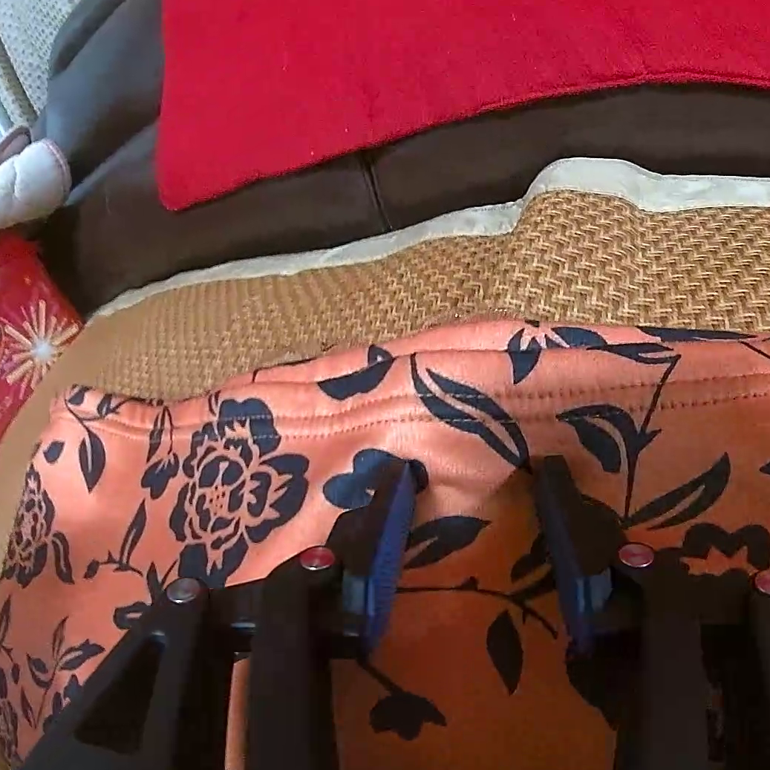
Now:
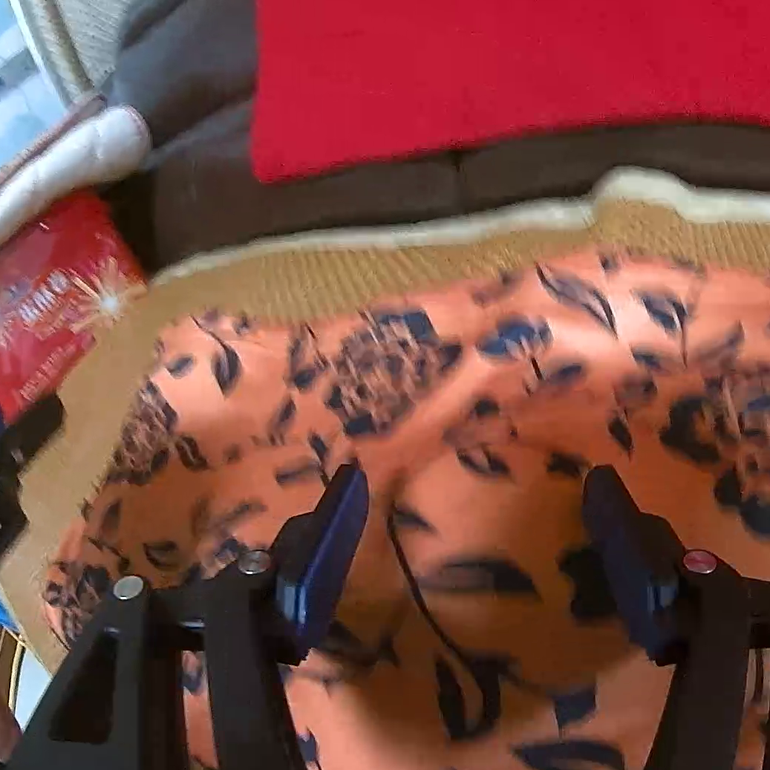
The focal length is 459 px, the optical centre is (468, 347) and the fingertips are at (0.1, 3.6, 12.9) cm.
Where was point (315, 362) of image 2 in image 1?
[167, 457]
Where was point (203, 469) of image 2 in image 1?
[69, 582]
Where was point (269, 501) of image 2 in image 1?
[107, 643]
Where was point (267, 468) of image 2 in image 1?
[112, 597]
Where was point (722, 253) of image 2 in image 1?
[691, 249]
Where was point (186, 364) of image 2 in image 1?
[57, 449]
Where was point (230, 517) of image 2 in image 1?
[84, 646]
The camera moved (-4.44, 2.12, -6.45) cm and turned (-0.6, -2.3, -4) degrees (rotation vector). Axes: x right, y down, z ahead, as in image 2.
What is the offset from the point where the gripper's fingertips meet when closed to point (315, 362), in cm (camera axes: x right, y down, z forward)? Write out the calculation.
Same point in image 1: (167, 457)
Lens distortion: too large to triangulate
Estimated depth ≈ 24.5 cm
Right of the camera ≈ -8.5 cm
Down from the camera ≈ 0.9 cm
Offset = (right, down, depth) - fingertips = (-8.5, 0.9, 24.5) - (0.1, 3.6, 12.9) = (-8.6, -2.7, 11.6) cm
Would the fingertips close on that exact spot? no
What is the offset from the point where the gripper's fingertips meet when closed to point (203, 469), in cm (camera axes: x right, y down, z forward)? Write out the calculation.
Same point in image 1: (69, 582)
Lens distortion: too large to triangulate
Estimated depth ≈ 20.9 cm
Right of the camera ≈ -14.1 cm
Down from the camera ≈ 6.5 cm
Offset = (right, down, depth) - fingertips = (-14.1, 6.5, 20.9) - (0.1, 3.6, 12.9) = (-14.2, 2.9, 8.0) cm
Would the fingertips close on that exact spot? no
